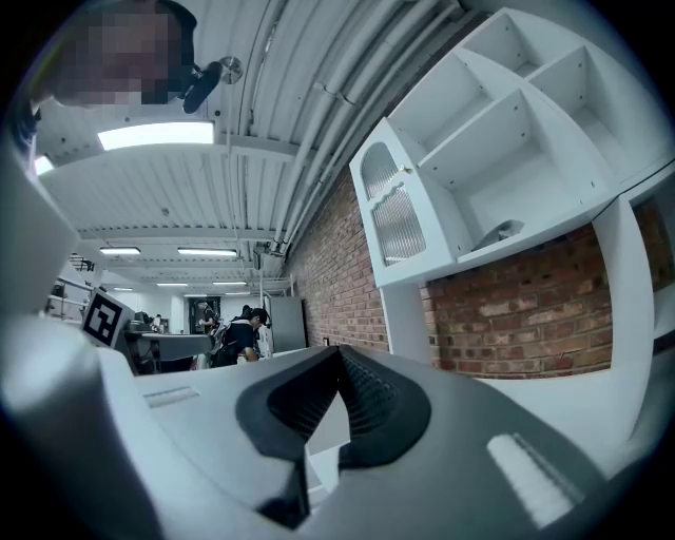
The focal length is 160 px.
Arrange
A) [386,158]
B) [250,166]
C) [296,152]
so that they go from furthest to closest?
1. [250,166]
2. [296,152]
3. [386,158]

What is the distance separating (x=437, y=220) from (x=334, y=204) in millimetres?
1312

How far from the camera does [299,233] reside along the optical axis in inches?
100.68

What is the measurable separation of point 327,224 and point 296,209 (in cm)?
49.5

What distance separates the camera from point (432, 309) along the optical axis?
669 mm

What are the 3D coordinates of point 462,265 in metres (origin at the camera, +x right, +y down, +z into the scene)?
(0.334, -0.005, 0.370)

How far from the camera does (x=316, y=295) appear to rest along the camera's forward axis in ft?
6.400

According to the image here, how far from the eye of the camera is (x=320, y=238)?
6.081 ft

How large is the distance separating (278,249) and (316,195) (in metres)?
1.509

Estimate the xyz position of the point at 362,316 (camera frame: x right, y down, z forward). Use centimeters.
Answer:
(16.5, 37.4, 115.1)

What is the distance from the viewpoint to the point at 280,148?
126.0 cm

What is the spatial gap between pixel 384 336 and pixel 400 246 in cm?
69.3

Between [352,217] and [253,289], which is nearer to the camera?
[352,217]

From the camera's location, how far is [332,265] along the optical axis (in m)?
1.569

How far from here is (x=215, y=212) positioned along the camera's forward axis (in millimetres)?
2041

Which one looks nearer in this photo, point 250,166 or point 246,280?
point 250,166

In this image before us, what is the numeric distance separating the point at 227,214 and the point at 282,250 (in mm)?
1148

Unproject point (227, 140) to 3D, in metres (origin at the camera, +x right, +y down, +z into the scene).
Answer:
(-0.956, -1.070, 0.953)

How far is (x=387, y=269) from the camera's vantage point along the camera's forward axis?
52.7 centimetres

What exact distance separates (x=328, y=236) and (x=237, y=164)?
133.0cm

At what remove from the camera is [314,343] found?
2040mm

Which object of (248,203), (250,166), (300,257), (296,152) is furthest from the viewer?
(300,257)

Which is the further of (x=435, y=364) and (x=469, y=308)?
(x=435, y=364)
